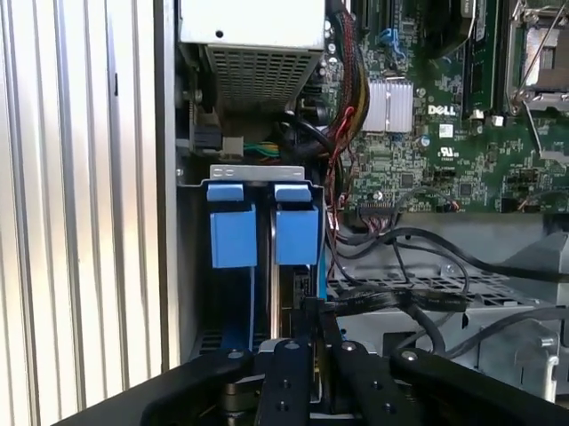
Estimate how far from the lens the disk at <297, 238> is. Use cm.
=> Approx. 16.9 cm.
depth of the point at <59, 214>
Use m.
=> Approx. 0.300 m.
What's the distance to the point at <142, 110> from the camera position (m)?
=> Approx. 0.304 m.
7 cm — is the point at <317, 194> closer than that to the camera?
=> Nope.
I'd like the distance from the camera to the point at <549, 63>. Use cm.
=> Approx. 32.2 cm.
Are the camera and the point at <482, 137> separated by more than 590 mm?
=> Nope.
